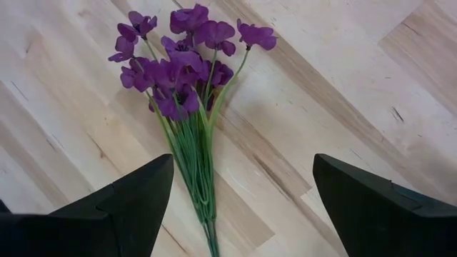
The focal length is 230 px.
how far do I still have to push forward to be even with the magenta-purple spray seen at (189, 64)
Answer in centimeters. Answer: about 8.2 centimeters
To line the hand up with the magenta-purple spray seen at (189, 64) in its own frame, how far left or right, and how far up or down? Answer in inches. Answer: left 1.5 inches and up 1.5 inches
